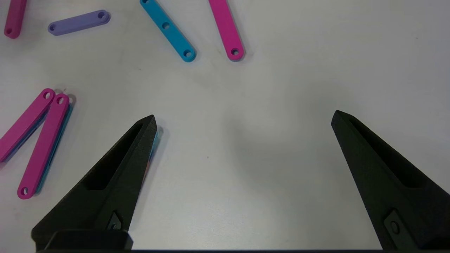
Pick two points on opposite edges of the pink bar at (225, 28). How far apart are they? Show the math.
Actual size ≈ 2.1 cm
Opposite edges: (219, 31), (236, 26)
Size in pixels = √((236 − 219)² + (31 − 26)²) = 18 px
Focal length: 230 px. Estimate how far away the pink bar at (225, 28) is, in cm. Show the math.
Distance = focal length × actual size / size in pixels = 230 × 2.1 / 18 = 26.8 cm
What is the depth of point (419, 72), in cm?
24.3
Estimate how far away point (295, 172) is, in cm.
23.8
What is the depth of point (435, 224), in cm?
6.6
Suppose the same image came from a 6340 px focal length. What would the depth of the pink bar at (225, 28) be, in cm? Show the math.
Distance = focal length × actual size / size in pixels = 6340 × 2.1 / 18 = 739.7 cm
